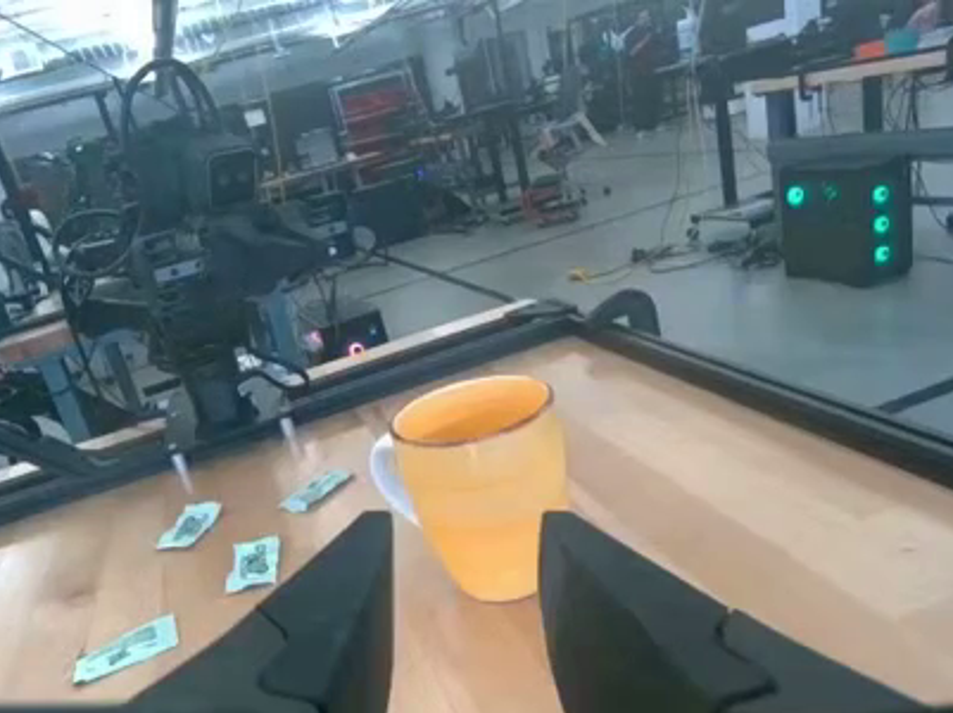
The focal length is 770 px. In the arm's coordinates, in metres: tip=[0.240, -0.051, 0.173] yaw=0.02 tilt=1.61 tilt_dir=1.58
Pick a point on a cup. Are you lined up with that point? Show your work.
Cup: at (474, 486)
Going straight down, the gripper lands: below the picture
Offset right in the picture ≈ -0.002 m
Offset up in the picture ≈ 0.250 m
Picture right, in the arm's axes = (cos(yaw), sin(yaw)) = (cos(0.02), sin(0.02)) = (1.000, 0.020)
Picture up, in the arm's axes = (-sin(yaw), cos(yaw)) = (-0.020, 1.000)
Move = offset right × picture right + offset up × picture up = -0.002 × (1.000, 0.020) + 0.250 × (-0.020, 1.000) = (-0.007, 0.250) m
Target = tip + move = (0.240, -0.051) + (-0.007, 0.250) = (0.233, 0.199) m
Distance to move = √((-0.007)² + 0.250²) = 0.250 m
Lined up (within 0.02 m)? 0.250 ≥ 0.02, so no
